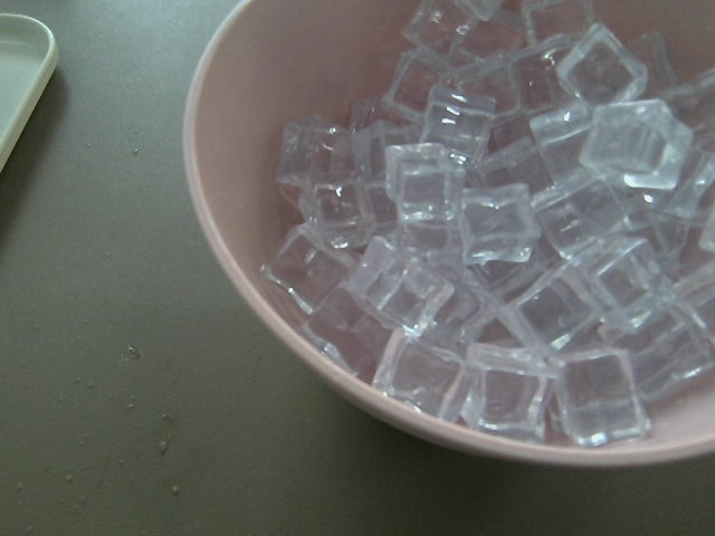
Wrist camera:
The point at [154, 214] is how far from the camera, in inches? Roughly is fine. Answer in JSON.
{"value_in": 10}
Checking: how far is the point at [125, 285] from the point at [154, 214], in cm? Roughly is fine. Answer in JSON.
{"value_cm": 4}
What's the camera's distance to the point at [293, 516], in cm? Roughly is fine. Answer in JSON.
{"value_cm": 19}
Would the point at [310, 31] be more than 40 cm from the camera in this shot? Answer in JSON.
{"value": false}
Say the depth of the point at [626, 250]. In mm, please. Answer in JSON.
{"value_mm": 173}
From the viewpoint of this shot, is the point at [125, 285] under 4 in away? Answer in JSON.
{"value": false}
